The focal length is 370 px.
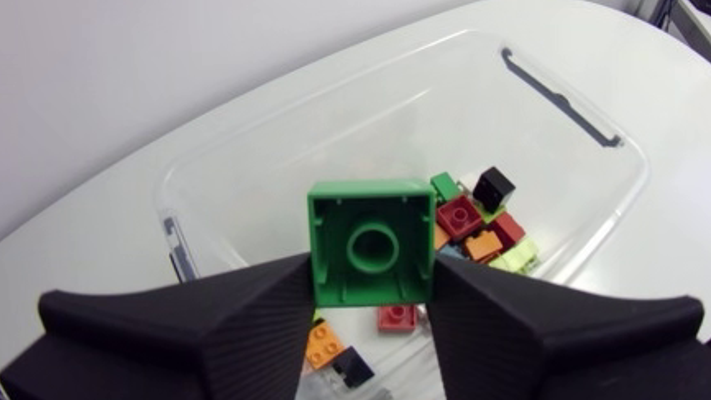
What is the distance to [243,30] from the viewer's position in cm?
43.2

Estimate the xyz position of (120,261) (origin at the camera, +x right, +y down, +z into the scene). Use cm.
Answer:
(-26.8, 7.7, 36.2)

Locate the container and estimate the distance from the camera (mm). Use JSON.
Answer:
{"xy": [567, 97], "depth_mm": 242}

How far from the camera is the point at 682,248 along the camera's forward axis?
335 mm

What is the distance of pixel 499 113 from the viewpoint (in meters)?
0.306

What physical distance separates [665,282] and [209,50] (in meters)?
0.633

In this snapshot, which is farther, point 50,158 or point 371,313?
point 50,158

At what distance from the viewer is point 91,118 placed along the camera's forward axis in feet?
1.244

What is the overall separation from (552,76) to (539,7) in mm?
508

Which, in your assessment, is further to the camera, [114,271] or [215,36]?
[215,36]

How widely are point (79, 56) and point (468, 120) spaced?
432mm

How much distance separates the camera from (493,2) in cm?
61.7

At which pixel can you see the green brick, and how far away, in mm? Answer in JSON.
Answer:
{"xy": [371, 241], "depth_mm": 104}

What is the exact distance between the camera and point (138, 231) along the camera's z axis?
0.382 metres

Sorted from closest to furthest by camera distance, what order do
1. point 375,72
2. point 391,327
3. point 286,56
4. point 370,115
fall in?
point 375,72
point 370,115
point 391,327
point 286,56

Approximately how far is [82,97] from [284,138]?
0.319 metres

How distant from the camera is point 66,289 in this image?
1.122 feet

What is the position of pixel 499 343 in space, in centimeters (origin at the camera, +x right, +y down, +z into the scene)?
(2.2, 2.3, 5.3)

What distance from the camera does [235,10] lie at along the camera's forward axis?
0.403 m
